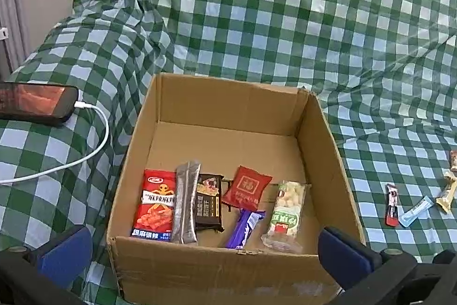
Query: Cropping in from just one edge, from which edge, bottom or top, would the red packet at (244, 194) survive longer than the phone?
Result: top
Query: If I tell someone standing where the camera is to look right of the phone to find the red packet at (244, 194), is that correct advice?
Result: yes
Query: With image x growing to the right, if the target is the red packet at (244, 194) and the gripper is at the phone, is the error (target x minus gripper x) negative or positive?
Result: positive
Query: If this photo were turned upside down, which would then appear higher in it: the phone or the red packet at (244, 194)?
Result: the red packet
